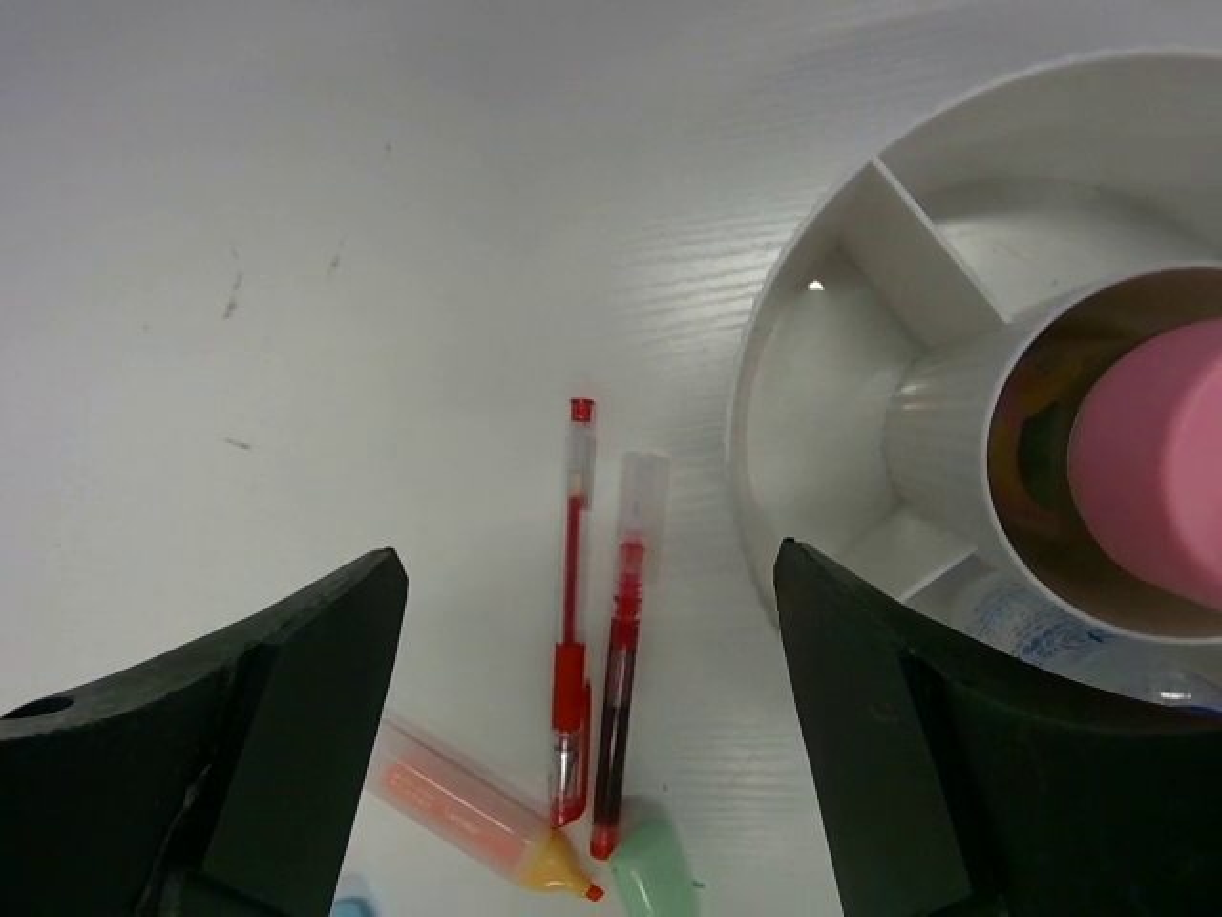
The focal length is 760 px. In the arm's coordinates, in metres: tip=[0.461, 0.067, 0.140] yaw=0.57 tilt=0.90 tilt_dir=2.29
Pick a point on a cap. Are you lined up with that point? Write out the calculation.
Cap: pixel (1148, 428)
Spot straight below the gripper: (658, 525)
Offset right in the picture ≈ 0.083 m
Offset up in the picture ≈ 0.022 m
Picture right, in the arm's axes = (cos(yaw), sin(yaw)) = (cos(0.57), sin(0.57)) = (0.842, 0.540)
Picture up, in the arm's axes = (-sin(yaw), cos(yaw)) = (-0.540, 0.842)
Move = offset right * picture right + offset up * picture up = 0.083 * (0.842, 0.540) + 0.022 * (-0.540, 0.842) = (0.058, 0.063) m
Target = tip + move = (0.461, 0.067) + (0.058, 0.063) = (0.519, 0.130) m
Distance to move = sqrt(0.058^2 + 0.063^2) = 0.086 m
Lined up (within 0.02 m)? 0.086 >= 0.02, so no
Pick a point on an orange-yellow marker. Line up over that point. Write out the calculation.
Orange-yellow marker: pixel (434, 791)
Spot straight below the gripper: (658, 525)
Offset right in the picture ≈ -0.080 m
Offset up in the picture ≈ -0.093 m
Picture right, in the arm's axes = (cos(yaw), sin(yaw)) = (cos(0.57), sin(0.57)) = (0.842, 0.540)
Picture up, in the arm's axes = (-sin(yaw), cos(yaw)) = (-0.540, 0.842)
Move = offset right * picture right + offset up * picture up = -0.080 * (0.842, 0.540) + (-0.093) * (-0.540, 0.842) = (-0.017, -0.122) m
Target = tip + move = (0.461, 0.067) + (-0.017, -0.122) = (0.444, -0.055) m
Distance to move = sqrt((-0.017)^2 + (-0.122)^2) = 0.123 m
Already lined up (within 0.02 m)? 0.123 >= 0.02, so no
